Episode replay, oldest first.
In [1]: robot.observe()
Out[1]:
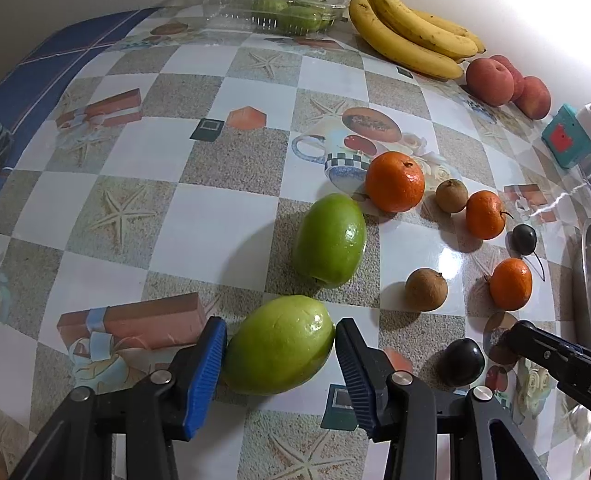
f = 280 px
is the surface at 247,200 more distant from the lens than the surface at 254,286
yes
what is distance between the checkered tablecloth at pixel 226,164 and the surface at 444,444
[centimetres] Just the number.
23.2
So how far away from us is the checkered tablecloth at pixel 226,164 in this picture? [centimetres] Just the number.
18.4
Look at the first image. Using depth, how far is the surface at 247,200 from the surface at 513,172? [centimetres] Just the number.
28.6
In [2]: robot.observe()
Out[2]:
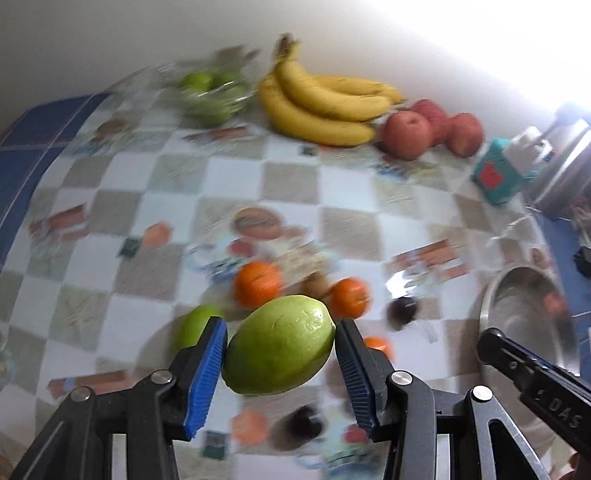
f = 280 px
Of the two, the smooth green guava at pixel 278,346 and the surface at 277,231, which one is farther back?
surface at 277,231
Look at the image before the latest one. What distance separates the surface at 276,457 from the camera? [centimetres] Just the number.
11.2
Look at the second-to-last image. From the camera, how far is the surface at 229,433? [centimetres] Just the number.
11.5
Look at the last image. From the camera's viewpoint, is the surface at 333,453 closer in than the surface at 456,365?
yes
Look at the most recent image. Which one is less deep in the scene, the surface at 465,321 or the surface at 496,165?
surface at 465,321
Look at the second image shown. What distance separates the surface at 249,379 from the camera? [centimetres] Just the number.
10.2
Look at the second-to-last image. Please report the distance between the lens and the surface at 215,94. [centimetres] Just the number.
21.3
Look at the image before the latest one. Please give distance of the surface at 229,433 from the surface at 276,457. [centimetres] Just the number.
2.7
